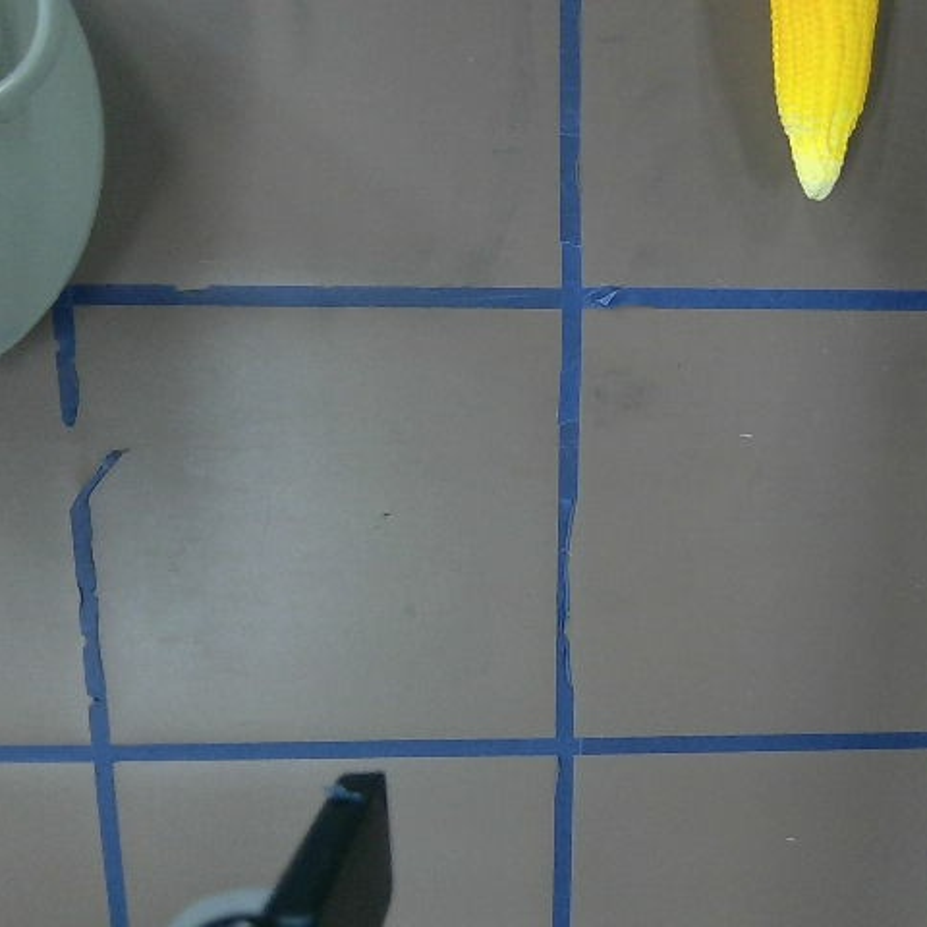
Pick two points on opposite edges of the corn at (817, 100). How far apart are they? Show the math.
Real size ≈ 3.8 cm
Edge pixels: (777, 100), (864, 100)
Size in pixels = 864 - 777 = 87 px
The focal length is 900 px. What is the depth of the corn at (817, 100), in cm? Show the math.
Depth = focal length × real size / size in pixels = 900 × 3.8 / 87 = 39.3 cm
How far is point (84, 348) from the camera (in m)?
0.432
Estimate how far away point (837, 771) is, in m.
0.498
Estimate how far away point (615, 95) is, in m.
0.423
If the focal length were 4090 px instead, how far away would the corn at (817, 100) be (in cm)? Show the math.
Depth = focal length × real size / size in pixels = 4090 × 3.8 / 87 = 178.6 cm
